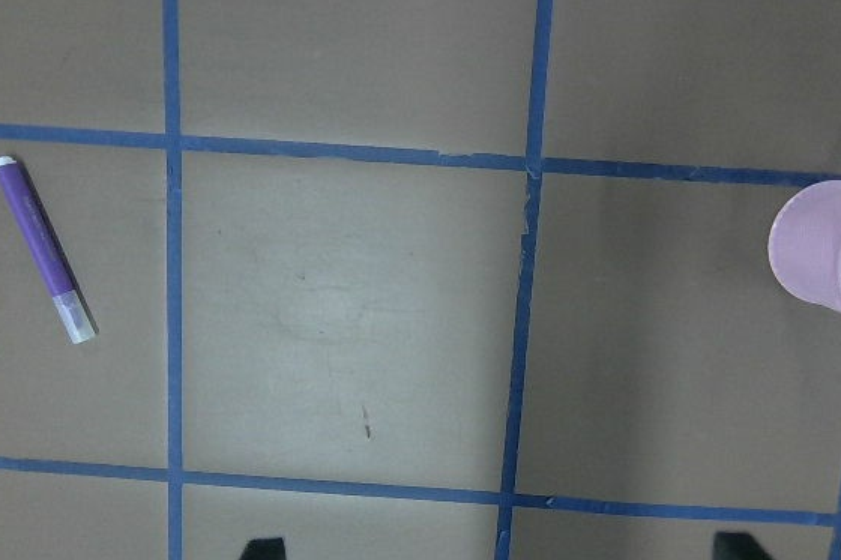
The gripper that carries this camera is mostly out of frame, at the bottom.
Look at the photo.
How much do the fingers need to go left or right to get in line with the purple pen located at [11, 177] in inches? Tell me briefly.
Approximately 11.8 inches left.
How much further along its pointing direction must the tool tip go to reach the level of the purple pen in inches? Tell me briefly.
Approx. 12.3 inches.
